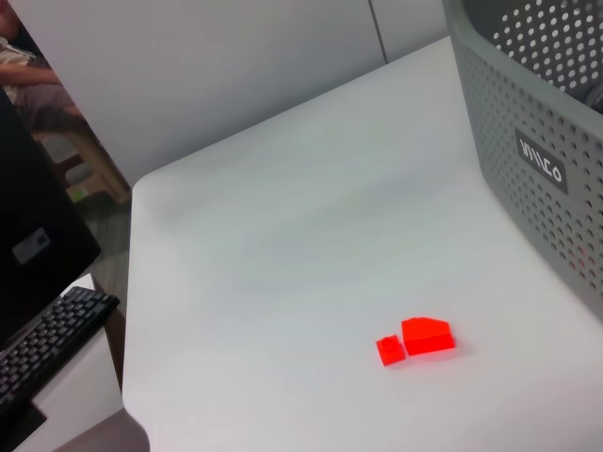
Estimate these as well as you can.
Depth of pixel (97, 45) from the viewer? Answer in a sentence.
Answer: Relative to the camera, pixel (97, 45) sits at a depth of 693 mm.
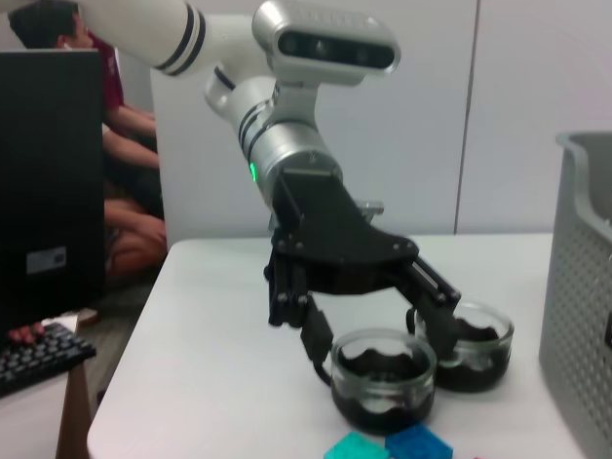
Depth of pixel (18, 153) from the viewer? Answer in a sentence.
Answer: Relative to the camera, pixel (18, 153) sits at a depth of 683 mm.
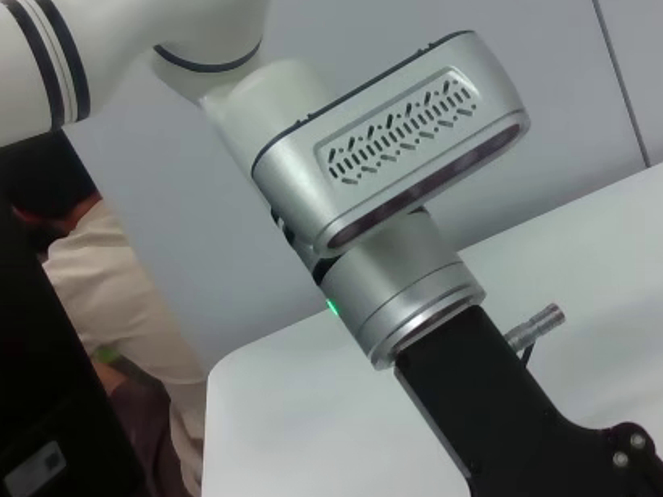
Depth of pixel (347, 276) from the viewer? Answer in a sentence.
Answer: Relative to the camera, pixel (347, 276) sits at a depth of 404 mm.
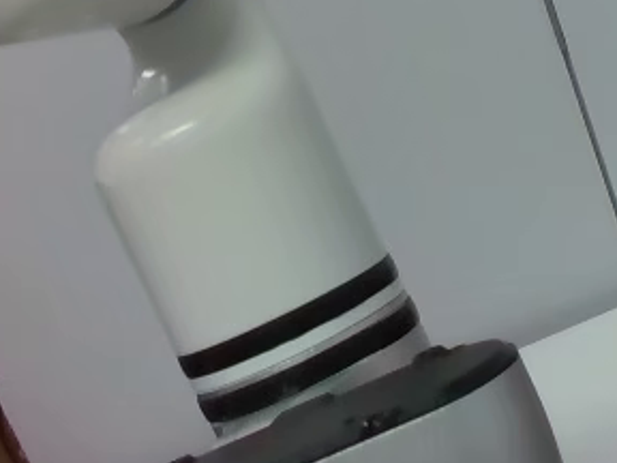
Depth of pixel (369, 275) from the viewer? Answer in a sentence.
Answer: Relative to the camera, pixel (369, 275) sits at a depth of 340 mm.
